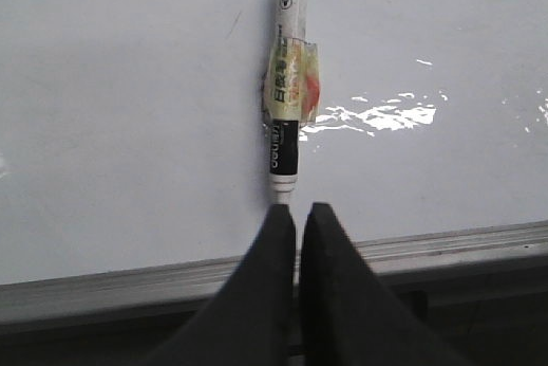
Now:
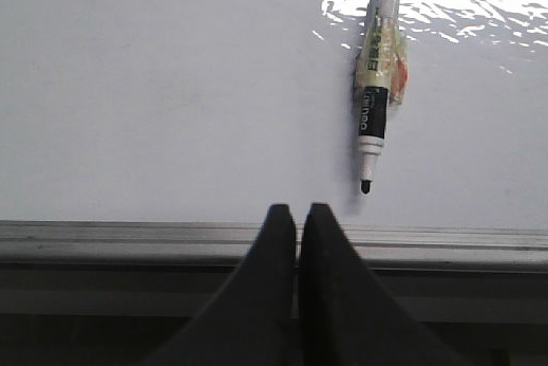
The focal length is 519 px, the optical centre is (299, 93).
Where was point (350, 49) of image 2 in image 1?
[255, 60]
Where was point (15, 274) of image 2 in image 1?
out of view
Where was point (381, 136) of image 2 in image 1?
[294, 173]
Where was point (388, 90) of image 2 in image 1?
[298, 121]
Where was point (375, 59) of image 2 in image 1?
[281, 89]
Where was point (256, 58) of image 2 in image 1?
[148, 83]
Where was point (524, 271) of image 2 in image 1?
[436, 273]
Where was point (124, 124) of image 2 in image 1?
[6, 177]
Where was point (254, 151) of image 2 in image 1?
[161, 190]
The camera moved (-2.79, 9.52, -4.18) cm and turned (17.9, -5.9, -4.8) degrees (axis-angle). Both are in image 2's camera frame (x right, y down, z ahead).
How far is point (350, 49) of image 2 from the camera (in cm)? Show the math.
In image 1: (255, 60)
Lens distortion: small
Without the rotation = (255, 60) rotated by (-17.9, 5.9, 4.8) degrees = (304, 223)
Disparity in y = 223 - 49 = 174 px
Pixels from centre = 223 - 93 = 130 px
Depth = (focal length * move down - pixels from centre * move ahead) / disparity = (519 * 9.52 - 130 * (-4.18)) / 174 = (4940.88 - (-543.4)) / 174 = 5484.28 / 174 = 31.5 cm
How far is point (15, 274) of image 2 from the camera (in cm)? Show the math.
In image 1: out of view, so can't triangulate
Depth by eye ≈ 27.5 cm
